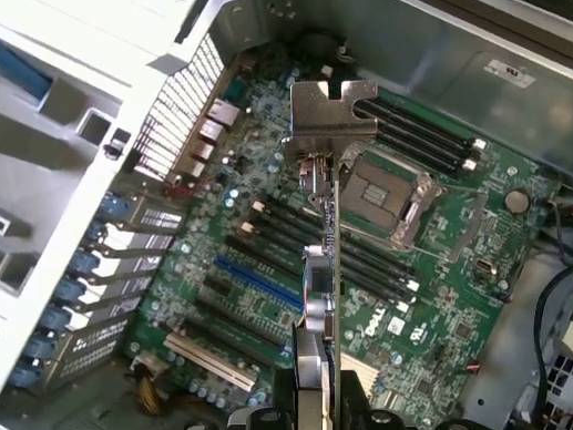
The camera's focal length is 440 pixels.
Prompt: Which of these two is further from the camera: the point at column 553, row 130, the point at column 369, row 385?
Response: point at column 369, row 385

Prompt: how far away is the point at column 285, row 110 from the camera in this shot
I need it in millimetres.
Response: 402

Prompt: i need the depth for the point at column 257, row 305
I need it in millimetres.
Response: 388

